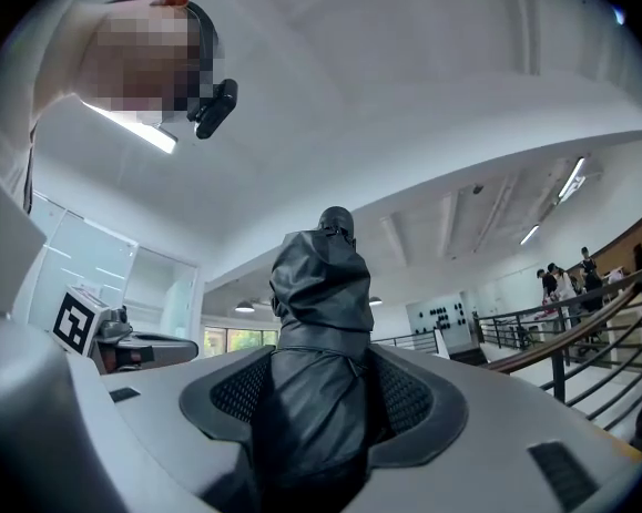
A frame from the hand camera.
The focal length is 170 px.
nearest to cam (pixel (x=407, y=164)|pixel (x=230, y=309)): Pixel (x=407, y=164).
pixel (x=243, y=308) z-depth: 4.28 m.
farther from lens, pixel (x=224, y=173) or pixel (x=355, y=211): Pixel (x=224, y=173).
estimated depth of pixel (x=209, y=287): 2.48 m.
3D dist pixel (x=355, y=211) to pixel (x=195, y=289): 2.37 m.
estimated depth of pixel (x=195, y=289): 2.08 m.
